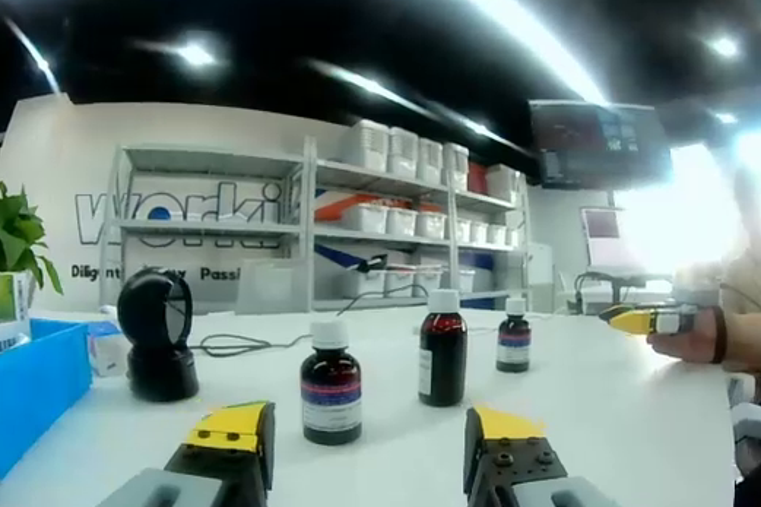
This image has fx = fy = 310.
Operator: How far should the jaws open to grab the smaller dark bottle near (332, 422)? Roughly is fine.
Robot: 5 cm or so.
Operator: distance the short bottle near (514, 338) and the smaller dark bottle near (332, 422)
Roughly is fine.
Robot: It's about 28 cm.
Operator: What is the depth value of the short bottle near (514, 338)? Roughly is fine.
Robot: It's about 38 cm away.
